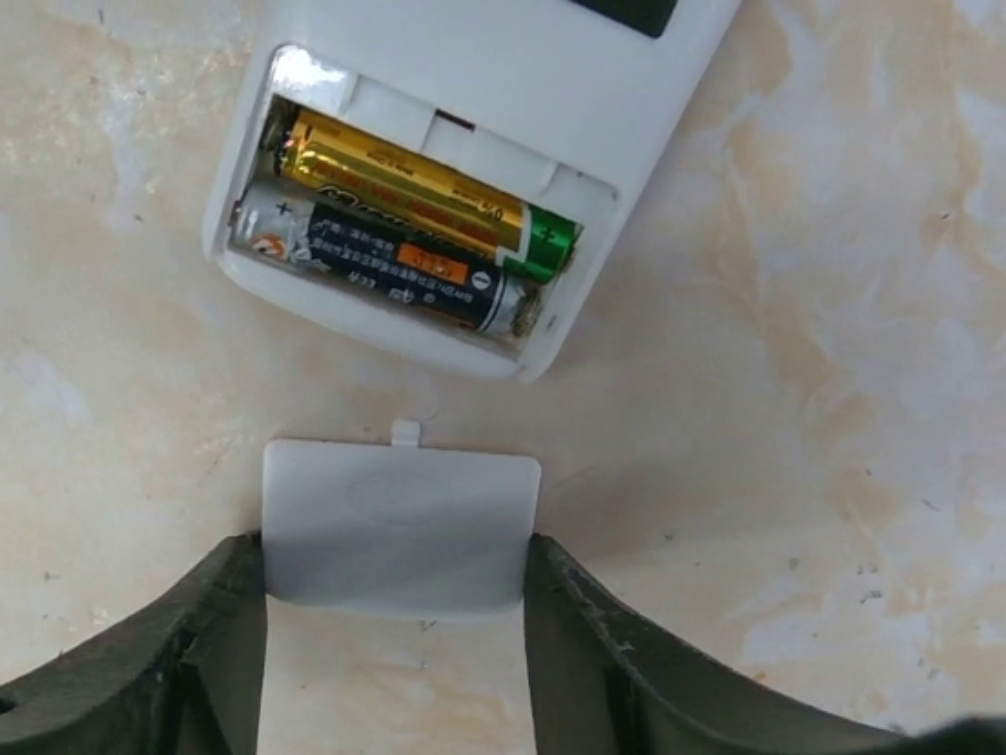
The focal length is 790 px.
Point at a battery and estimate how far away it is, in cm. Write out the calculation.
Pixel: (332, 155)
Opposite edges: (267, 132), (569, 256)
Apparent size = sqrt((569 - 267)^2 + (256 - 132)^2) = 326 px
Real size ≈ 4.4 cm
Depth = focal length * real size / apparent size = 790 * 4.4 / 326 = 10.7 cm
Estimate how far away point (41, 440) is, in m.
0.14
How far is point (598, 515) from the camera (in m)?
0.15
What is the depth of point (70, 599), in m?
0.16
